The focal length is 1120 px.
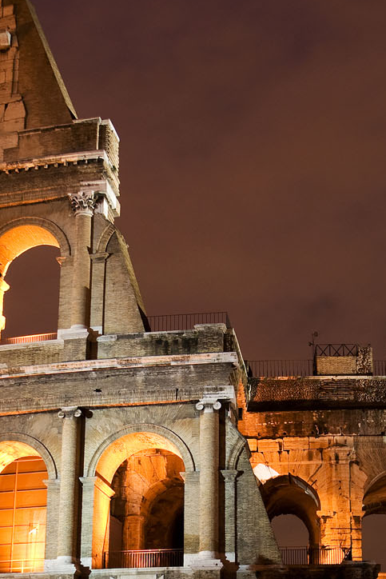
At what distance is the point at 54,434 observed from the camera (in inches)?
841

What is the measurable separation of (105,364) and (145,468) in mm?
5283

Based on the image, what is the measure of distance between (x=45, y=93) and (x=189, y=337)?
6793mm

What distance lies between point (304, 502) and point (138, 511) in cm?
403

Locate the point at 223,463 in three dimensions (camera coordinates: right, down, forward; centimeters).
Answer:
(56, 323, 2056)

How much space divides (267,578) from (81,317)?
6370mm

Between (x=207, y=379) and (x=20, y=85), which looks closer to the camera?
(x=207, y=379)

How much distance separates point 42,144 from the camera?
2388 cm

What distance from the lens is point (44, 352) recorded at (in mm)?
22161

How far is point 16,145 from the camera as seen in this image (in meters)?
24.1

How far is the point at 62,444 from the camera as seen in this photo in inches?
831

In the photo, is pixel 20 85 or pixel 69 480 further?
pixel 20 85

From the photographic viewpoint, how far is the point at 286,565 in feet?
65.0

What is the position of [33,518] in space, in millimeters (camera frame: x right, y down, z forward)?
(-3322, 4743, 22848)

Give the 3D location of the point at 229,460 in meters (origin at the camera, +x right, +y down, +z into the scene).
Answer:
(0.68, 3.17, 20.54)

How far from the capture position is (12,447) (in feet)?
72.1

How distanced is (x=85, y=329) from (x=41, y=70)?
6.34 metres

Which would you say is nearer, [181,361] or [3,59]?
[181,361]

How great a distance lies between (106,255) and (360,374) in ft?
21.9

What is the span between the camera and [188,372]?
21.1m

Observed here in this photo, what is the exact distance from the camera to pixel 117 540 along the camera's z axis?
25512 mm
